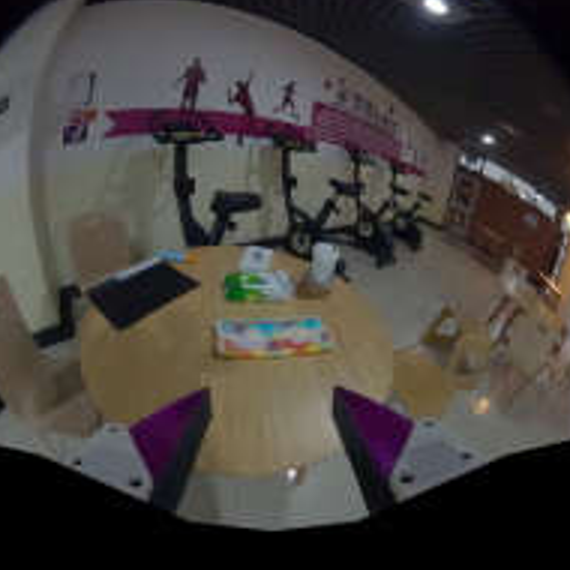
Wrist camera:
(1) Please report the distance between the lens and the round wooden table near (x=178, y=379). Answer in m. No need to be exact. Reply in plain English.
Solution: About 0.5 m from the camera.
